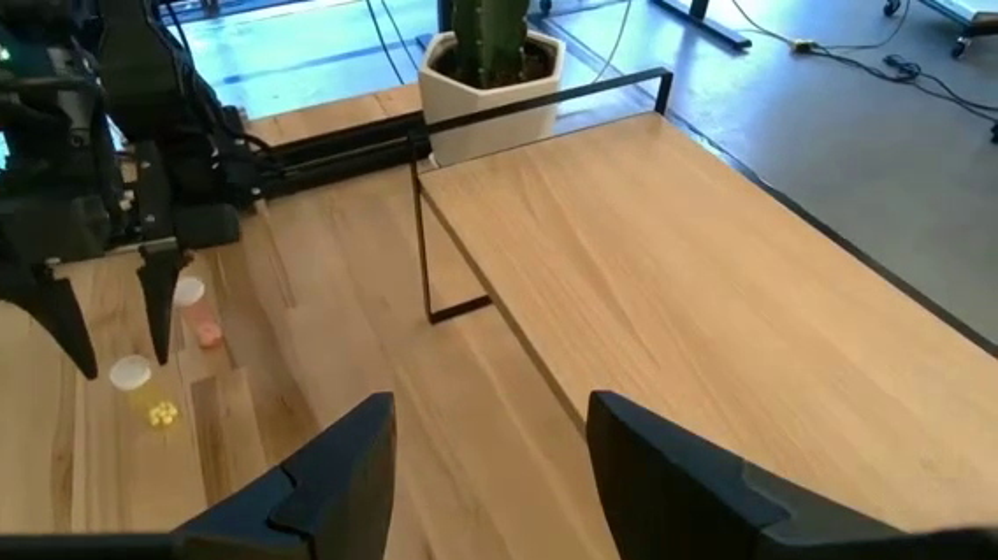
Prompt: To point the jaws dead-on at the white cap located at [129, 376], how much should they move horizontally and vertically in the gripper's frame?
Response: 23.1 centimetres left / 12.1 centimetres down

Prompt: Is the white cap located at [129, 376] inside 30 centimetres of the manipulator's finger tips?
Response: no

